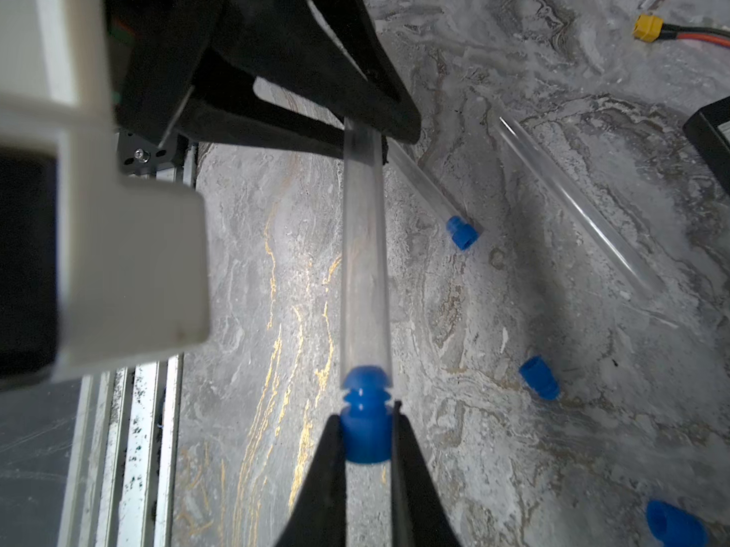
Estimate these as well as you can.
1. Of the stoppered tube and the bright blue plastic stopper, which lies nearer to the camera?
The bright blue plastic stopper.
